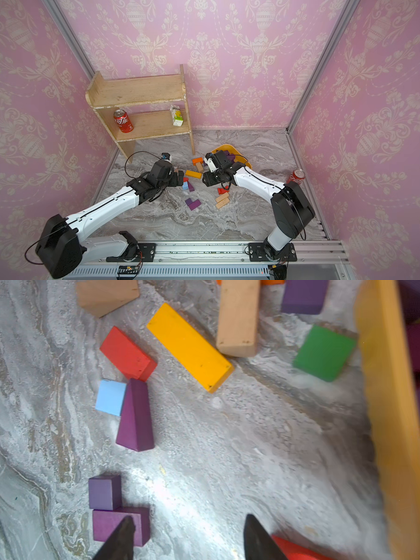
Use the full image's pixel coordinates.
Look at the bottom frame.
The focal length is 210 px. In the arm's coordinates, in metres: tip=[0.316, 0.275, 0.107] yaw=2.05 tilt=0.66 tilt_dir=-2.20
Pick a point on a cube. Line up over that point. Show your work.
Cube: at (305, 287)
Where the gripper would land: (221, 483)
Error right in the picture ≈ 0.070 m
Error up in the picture ≈ 0.144 m
Picture right, in the arm's axes = (cos(yaw), sin(yaw)) = (cos(2.05), sin(2.05)) = (-0.461, 0.887)
Picture up, in the arm's axes = (-sin(yaw), cos(yaw)) = (-0.887, -0.461)
Move = error right × picture right + error up × picture up = 0.070 × (-0.461, 0.887) + 0.144 × (-0.887, -0.461) = (-0.160, -0.004) m
Goal = tip + move = (0.316, 0.275) + (-0.160, -0.004) = (0.156, 0.271) m
Length of the move = √((-0.160)² + (-0.004)²) = 0.160 m
Lined up already (within 0.02 m)? 0.160 ≥ 0.02, so no
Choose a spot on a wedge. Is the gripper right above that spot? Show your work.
Wedge: at (136, 417)
Where the gripper would land: (221, 483)
Error right in the picture ≈ -0.071 m
Error up in the picture ≈ 0.054 m
Picture right, in the arm's axes = (cos(yaw), sin(yaw)) = (cos(2.05), sin(2.05)) = (-0.461, 0.887)
Picture up, in the arm's axes = (-sin(yaw), cos(yaw)) = (-0.887, -0.461)
Move = error right × picture right + error up × picture up = -0.071 × (-0.461, 0.887) + 0.054 × (-0.887, -0.461) = (-0.015, -0.088) m
Goal = tip + move = (0.316, 0.275) + (-0.015, -0.088) = (0.301, 0.187) m
Length of the move = √((-0.015)² + (-0.088)²) = 0.089 m
Lined up (within 0.02 m)? 0.089 ≥ 0.02, so no
